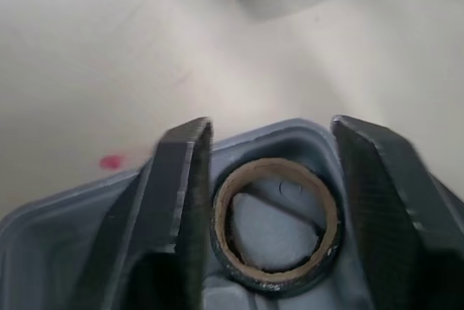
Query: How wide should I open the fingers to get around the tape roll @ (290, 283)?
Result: Roughly 41 mm.
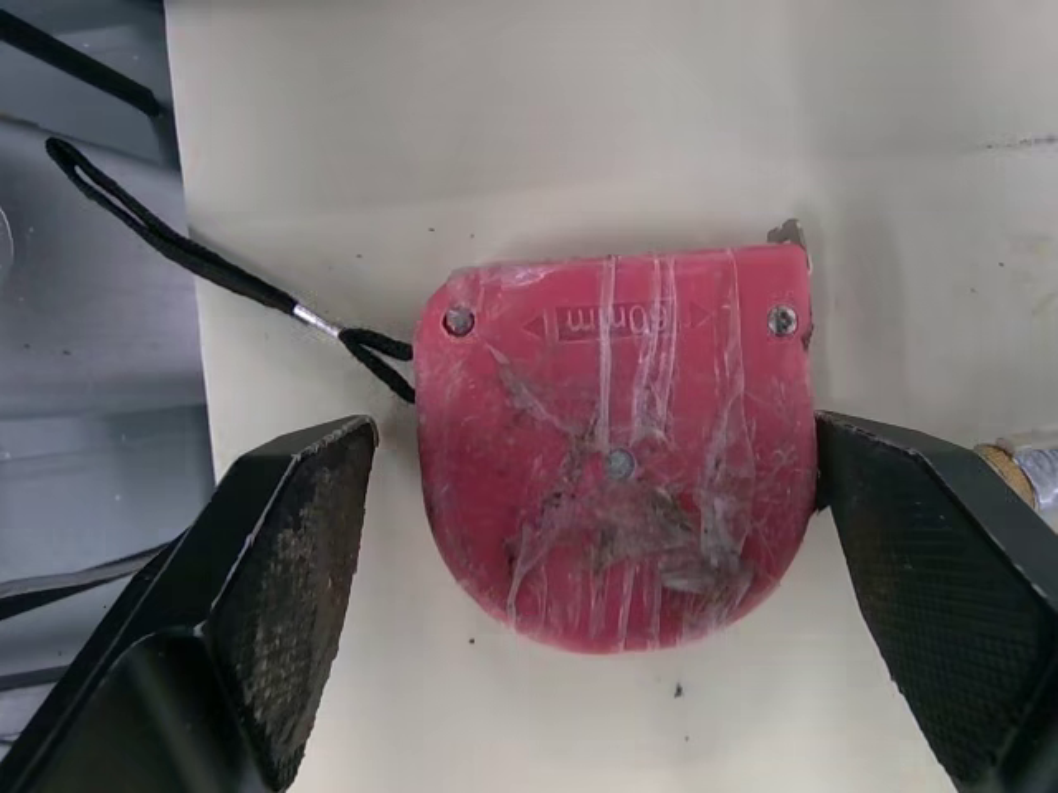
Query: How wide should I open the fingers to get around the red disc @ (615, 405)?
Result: Roughly 54 mm.
